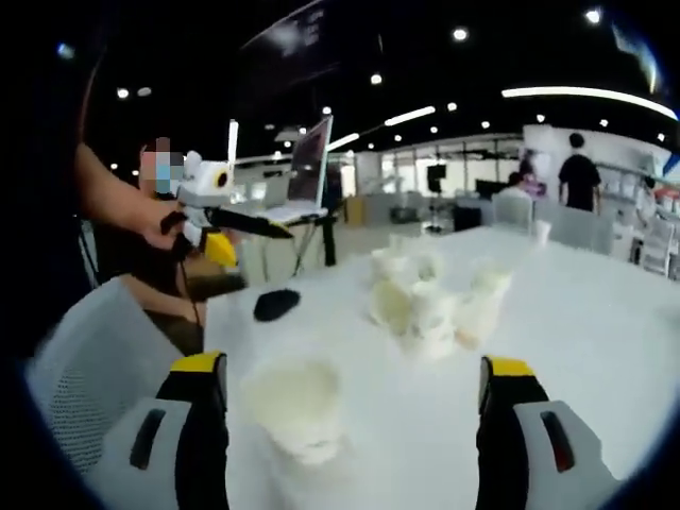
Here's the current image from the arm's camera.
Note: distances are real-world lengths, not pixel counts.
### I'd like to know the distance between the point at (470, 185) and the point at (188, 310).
It's about 583.5 centimeters.

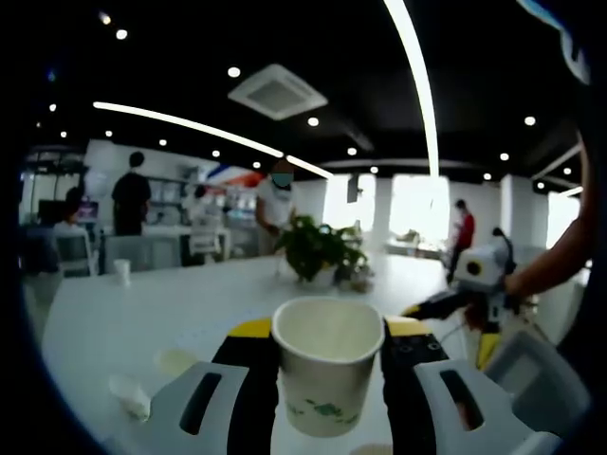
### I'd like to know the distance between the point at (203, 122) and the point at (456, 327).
It's about 433.0 centimeters.

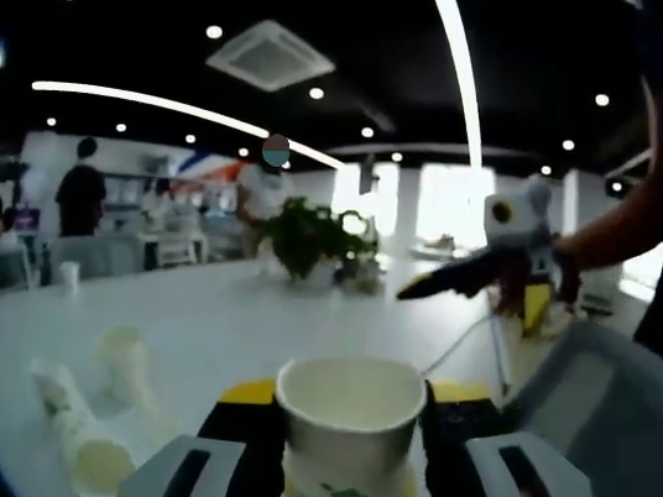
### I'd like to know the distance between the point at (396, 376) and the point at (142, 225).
It's about 513.5 centimeters.

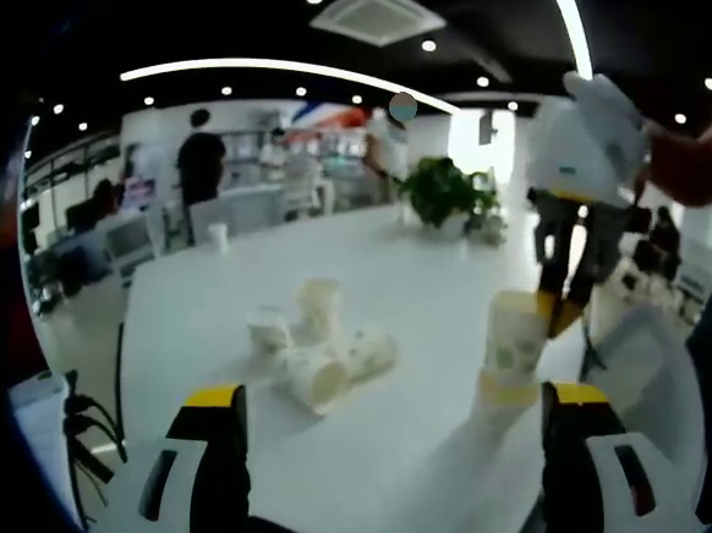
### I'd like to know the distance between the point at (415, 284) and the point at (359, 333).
It's about 29.3 centimeters.

